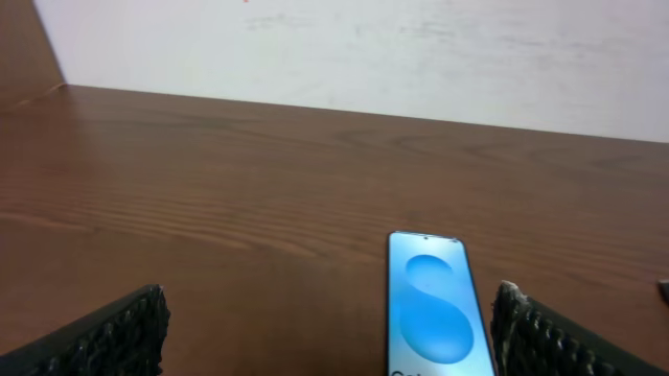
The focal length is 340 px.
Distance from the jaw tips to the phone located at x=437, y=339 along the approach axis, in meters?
0.101
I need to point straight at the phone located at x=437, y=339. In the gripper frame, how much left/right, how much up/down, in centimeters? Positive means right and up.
(7.3, -13.4)
